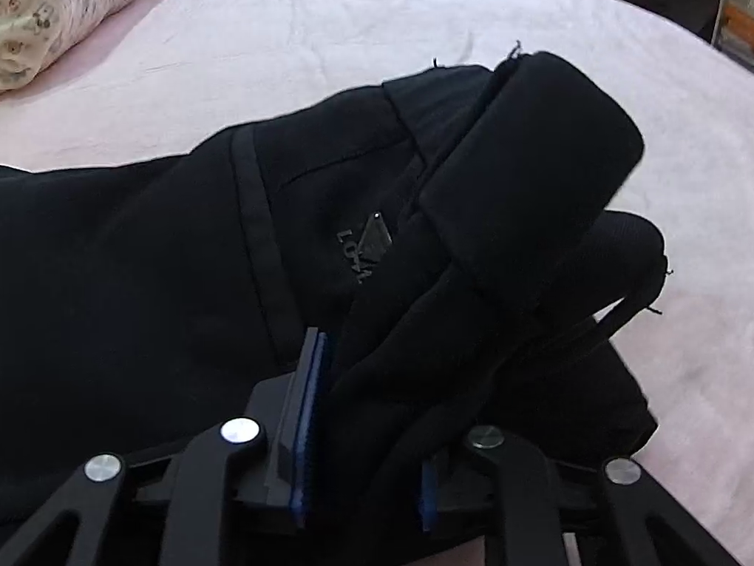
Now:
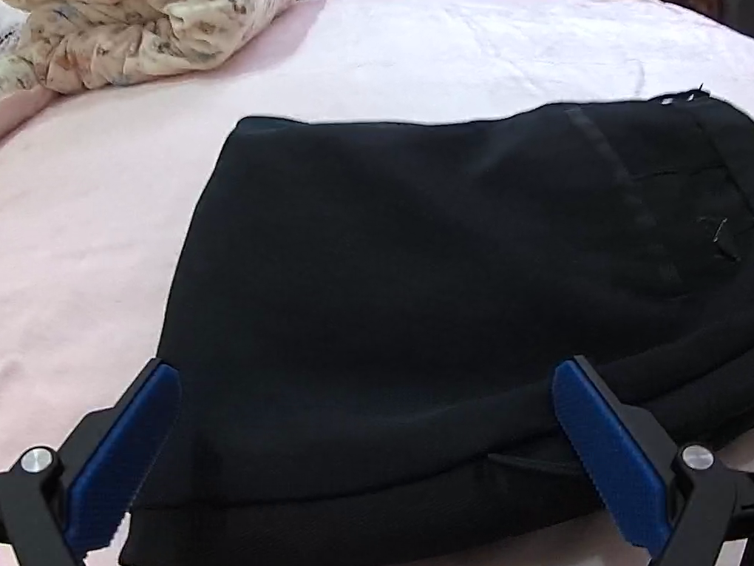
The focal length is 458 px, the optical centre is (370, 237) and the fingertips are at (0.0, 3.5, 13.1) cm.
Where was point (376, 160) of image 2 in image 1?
[13, 225]
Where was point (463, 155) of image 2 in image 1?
[108, 207]
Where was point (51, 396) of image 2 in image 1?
out of view
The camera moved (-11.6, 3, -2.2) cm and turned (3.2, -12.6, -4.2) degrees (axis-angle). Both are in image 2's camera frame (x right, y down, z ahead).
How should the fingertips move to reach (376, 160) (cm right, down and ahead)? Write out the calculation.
Same point in image 1: (13, 225)
Lens distortion: too large to triangulate
Depth by eye ≈ 20.6 cm
Right of the camera = (x − centre x) × depth ÷ focal length = (376 − 370) × 20.6 ÷ 458 = 0.3 cm
Down from the camera = (y − centre y) × depth ÷ focal length = (160 − 237) × 20.6 ÷ 458 = -3.5 cm
From the fingertips = (right, down, depth) − fingertips = (0.3, -3.5, 20.6) − (0.0, 3.5, 13.1) = (0.3, -7.0, 7.5) cm
Would the fingertips close on that exact spot? no
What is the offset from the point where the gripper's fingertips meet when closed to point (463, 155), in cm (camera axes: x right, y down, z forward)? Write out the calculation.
Same point in image 1: (108, 207)
Lens distortion: too large to triangulate
Depth by eye ≈ 20.9 cm
Right of the camera ≈ 4.4 cm
Down from the camera ≈ -3.9 cm
From the fingertips = (right, down, depth) − fingertips = (4.4, -3.9, 20.9) − (0.0, 3.5, 13.1) = (4.4, -7.4, 7.8) cm
Would the fingertips close on that exact spot? no
